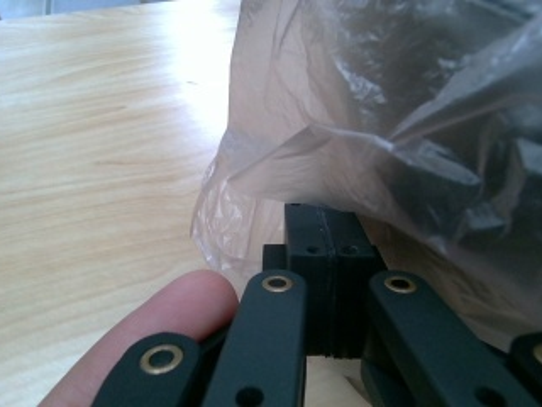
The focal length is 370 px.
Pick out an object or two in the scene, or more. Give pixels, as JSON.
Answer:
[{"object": "wrinkled liner", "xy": [434, 153]}]

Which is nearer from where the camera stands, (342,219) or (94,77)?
(342,219)

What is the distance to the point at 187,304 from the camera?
0.075 m

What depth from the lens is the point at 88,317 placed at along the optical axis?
0.180m

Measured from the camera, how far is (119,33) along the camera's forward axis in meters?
0.364

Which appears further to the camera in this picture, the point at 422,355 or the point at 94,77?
the point at 94,77

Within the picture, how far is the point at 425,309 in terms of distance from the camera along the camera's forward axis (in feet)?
0.212

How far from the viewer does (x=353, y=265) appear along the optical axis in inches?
3.25

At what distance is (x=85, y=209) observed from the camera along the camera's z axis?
222mm

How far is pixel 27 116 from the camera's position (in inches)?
10.94

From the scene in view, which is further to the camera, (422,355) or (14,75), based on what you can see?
(14,75)

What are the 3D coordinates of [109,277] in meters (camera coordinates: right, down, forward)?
(-0.084, 0.038, 0.194)

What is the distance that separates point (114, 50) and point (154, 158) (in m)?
0.159

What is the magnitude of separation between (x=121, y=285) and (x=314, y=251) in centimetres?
13.9

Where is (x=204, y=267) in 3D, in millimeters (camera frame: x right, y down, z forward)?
(-36, 34, 198)

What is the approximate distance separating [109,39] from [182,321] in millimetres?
362

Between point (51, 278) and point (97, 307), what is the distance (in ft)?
0.105

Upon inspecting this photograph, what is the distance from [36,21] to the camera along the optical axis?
0.376 metres
